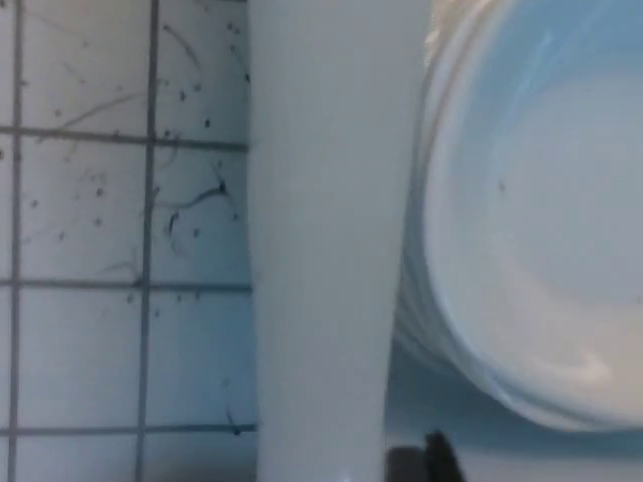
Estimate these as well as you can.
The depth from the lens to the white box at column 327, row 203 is 6.4 inches.
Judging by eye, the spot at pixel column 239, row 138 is 11.9 inches from the camera.
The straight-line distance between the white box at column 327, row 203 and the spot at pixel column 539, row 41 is 3.9 inches.
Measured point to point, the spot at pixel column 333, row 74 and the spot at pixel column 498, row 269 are 3.9 inches apart.
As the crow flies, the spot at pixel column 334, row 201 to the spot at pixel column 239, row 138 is 5.6 inches.
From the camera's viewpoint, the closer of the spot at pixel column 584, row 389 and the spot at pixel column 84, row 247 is the spot at pixel column 584, row 389.
